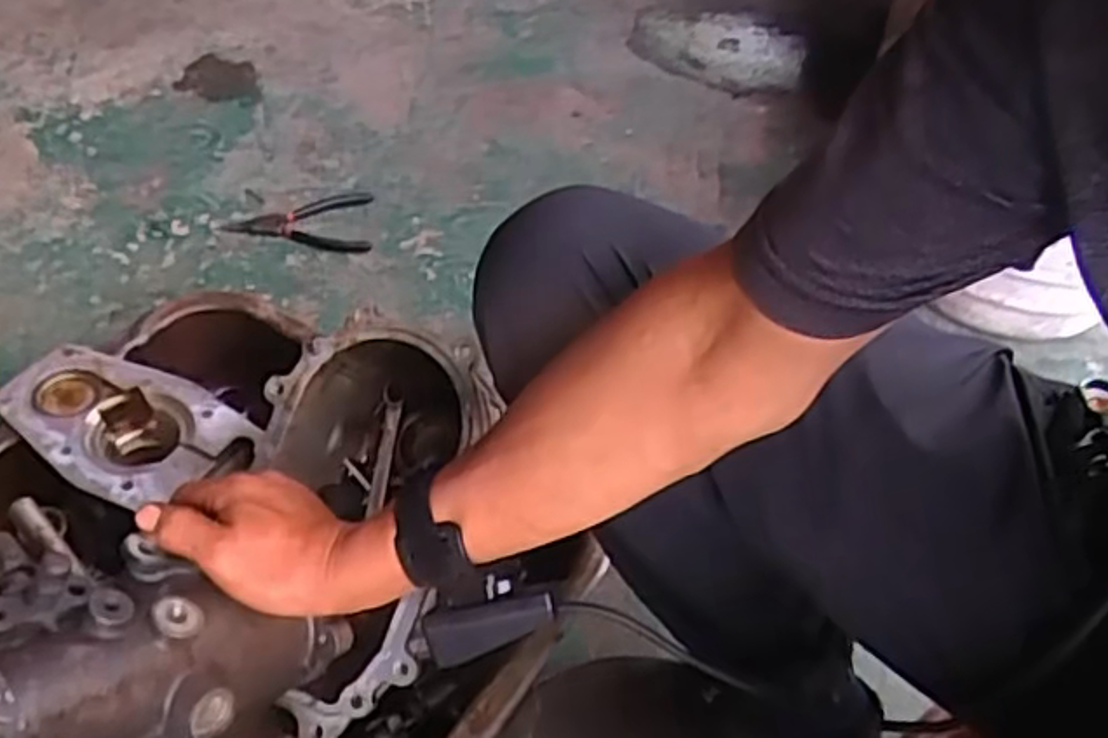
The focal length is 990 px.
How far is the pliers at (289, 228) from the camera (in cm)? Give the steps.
Opposite edges: (218, 228), (373, 196)
Physical size across the view ≈ 17.4 cm
Size in the image = √((373 − 218)² + (228 − 196)²) = 158 px
Depth = focal length × physical size ÷ size in the image = 990 × 17.4 ÷ 158 = 109.0 cm
